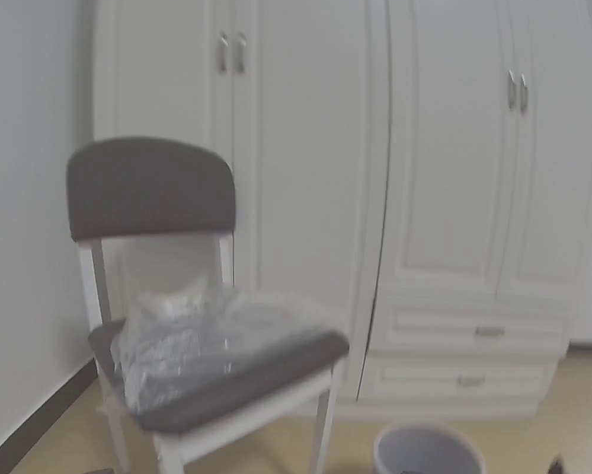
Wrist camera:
Query: Pixel (x=232, y=325) or pixel (x=289, y=430), which one's closer? Answer in JSON.
Result: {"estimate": "pixel (x=232, y=325)"}
Query: How far is pixel (x=194, y=316) from where the picture was taken, in centimetres? No need to be exact. Answer in JSON.
Result: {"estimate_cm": 45}
Query: 24 cm — is pixel (x=184, y=366) closer than that to the camera? Answer in JSON.
Result: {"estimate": false}
Query: Along the viewing direction, how far away is pixel (x=444, y=196), in centimetres? No need to be exact. Answer in JSON.
Result: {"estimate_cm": 84}
Query: Distance of pixel (x=451, y=111) from the lens, in centimetres? No need to be exact. Answer in JSON.
Result: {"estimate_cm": 81}
